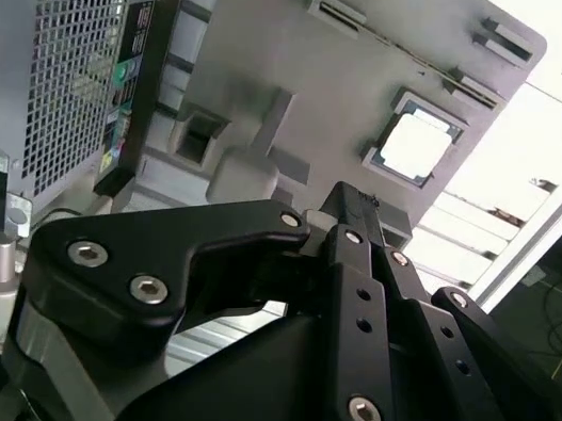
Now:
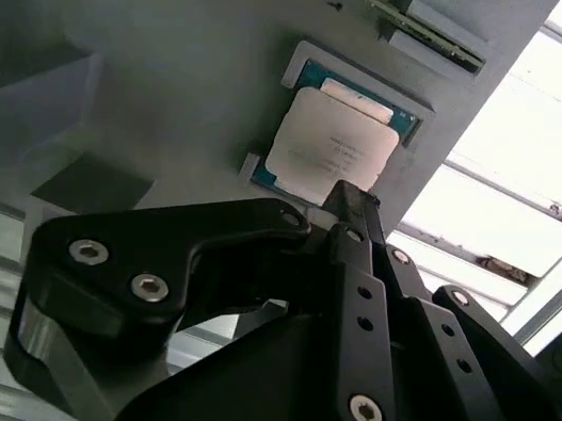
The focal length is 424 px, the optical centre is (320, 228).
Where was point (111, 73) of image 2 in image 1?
[299, 104]
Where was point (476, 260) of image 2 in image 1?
[488, 211]
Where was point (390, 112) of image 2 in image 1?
[448, 126]
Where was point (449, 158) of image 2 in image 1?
[475, 150]
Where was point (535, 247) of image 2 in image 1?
[523, 202]
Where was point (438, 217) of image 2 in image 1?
[468, 184]
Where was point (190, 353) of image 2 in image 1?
hidden
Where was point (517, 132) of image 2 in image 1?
[512, 136]
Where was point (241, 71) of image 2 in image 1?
[369, 104]
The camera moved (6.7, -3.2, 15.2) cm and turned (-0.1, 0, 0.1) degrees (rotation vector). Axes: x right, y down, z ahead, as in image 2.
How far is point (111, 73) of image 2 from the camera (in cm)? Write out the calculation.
Same point in image 1: (299, 104)
Lens distortion: small
With the camera's turn undone = (299, 104) rotated by (0.1, 0, -0.1) degrees = (299, 103)
Disparity in x = 299 − 111 = 188 px
Pixels from centre = 299 − 320 = -21 px
Depth = (focal length × move right − pixels from centre × move ahead) ÷ disparity = (424 × 6.7 − (-21) × 15.2) ÷ 188 = (2840.8 − (-319.2)) ÷ 188 = 3160 ÷ 188 = 16.8 cm
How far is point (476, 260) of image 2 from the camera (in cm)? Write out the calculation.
Same point in image 1: (488, 211)
Lens distortion: small
With the camera's turn undone = (488, 211) rotated by (0.1, 0, -0.1) degrees = (488, 210)
Disparity in y = 210 − 260 = -50 px
Pixels from centre = 210 − 228 = -18 px
Depth = (focal length × move down − pixels from centre × move ahead) ÷ disparity = (424 × (-3.2) − (-18) × 15.2) ÷ (-50) = (-1356.8 − (-273.6)) ÷ (-50) = -1083.2 ÷ (-50) = 21.7 cm
